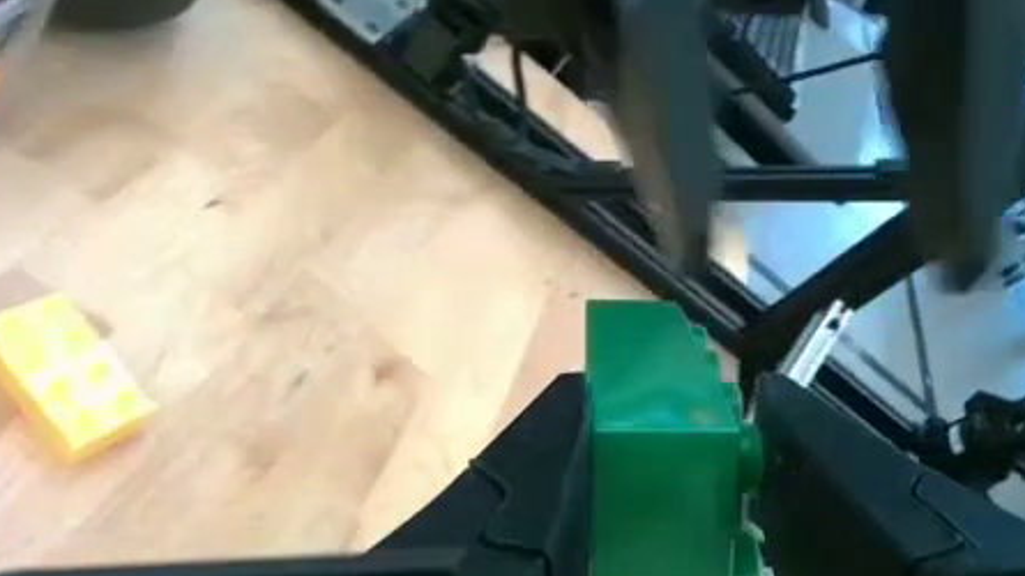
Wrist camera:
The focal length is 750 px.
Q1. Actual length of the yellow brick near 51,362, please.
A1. 6.8 cm.

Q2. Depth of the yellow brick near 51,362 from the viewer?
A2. 29.5 cm.

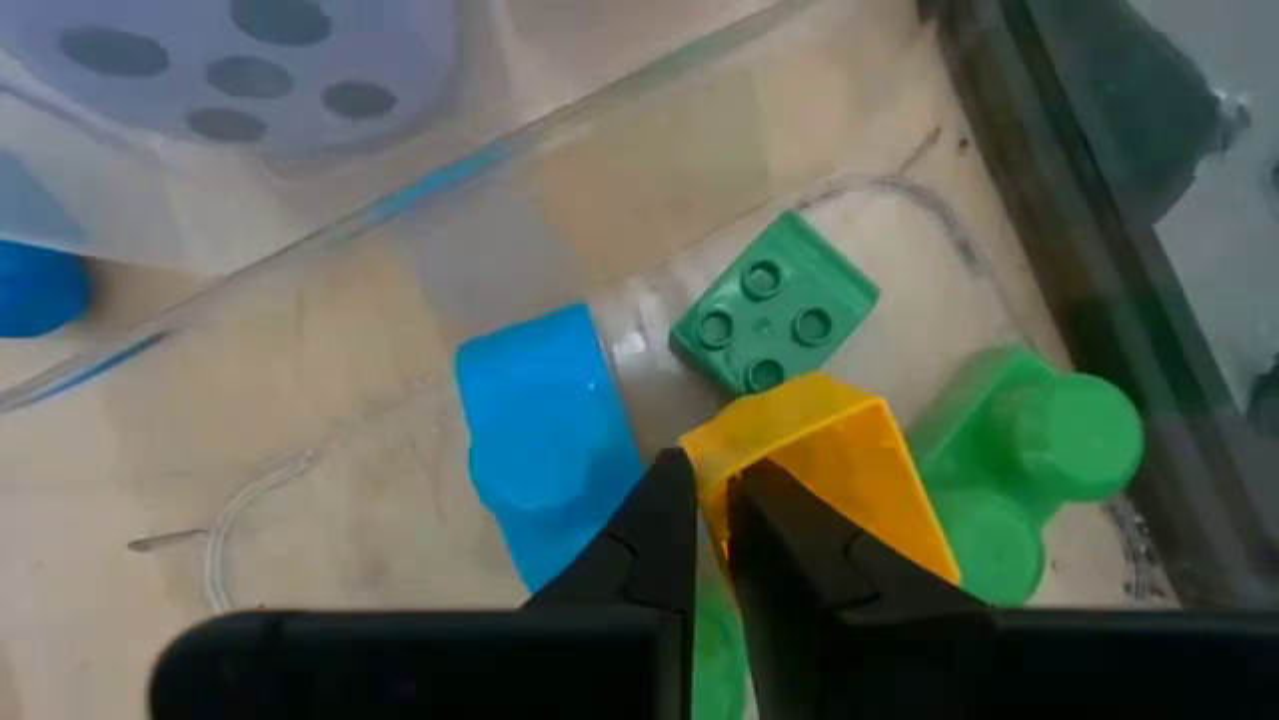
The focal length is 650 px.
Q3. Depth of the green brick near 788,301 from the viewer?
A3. 15.8 cm.

